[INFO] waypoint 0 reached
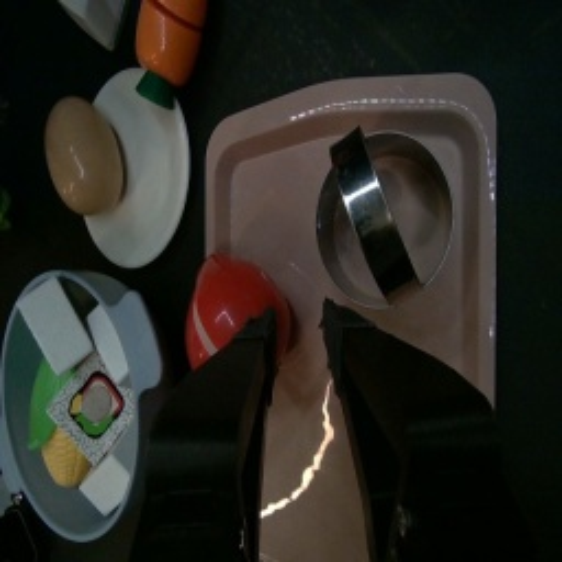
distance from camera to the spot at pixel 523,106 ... 15.9cm
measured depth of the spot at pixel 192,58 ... 21.3cm
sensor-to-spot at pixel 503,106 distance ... 16.2cm
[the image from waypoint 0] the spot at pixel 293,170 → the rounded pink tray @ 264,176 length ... 1.9cm
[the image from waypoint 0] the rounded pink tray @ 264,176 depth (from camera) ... 21.5cm
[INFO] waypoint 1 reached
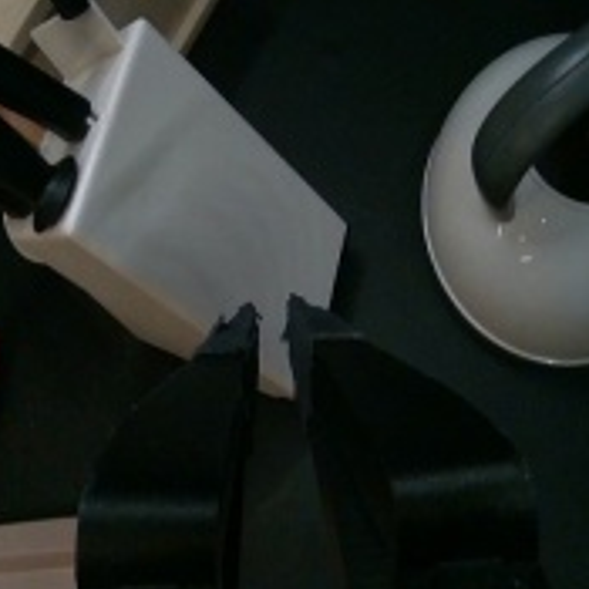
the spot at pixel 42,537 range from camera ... 28.5cm
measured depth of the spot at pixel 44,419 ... 31.4cm
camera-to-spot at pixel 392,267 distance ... 29.8cm
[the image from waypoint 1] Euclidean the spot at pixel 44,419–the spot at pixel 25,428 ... 1.4cm
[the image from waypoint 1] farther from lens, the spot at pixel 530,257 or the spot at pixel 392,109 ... The spot at pixel 392,109
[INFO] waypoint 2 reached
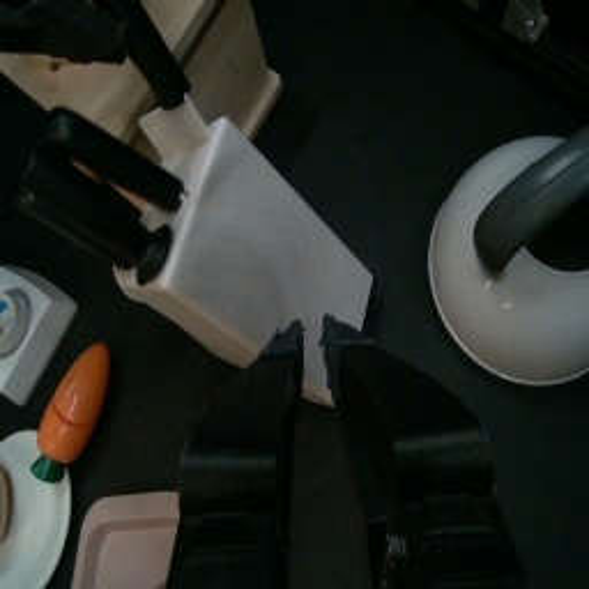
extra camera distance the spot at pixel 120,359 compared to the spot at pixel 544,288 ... 11.0cm
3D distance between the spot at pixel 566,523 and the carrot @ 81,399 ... 34.1cm
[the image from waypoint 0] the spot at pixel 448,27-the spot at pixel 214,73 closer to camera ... The spot at pixel 448,27
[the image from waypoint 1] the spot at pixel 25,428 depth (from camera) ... 31.5cm
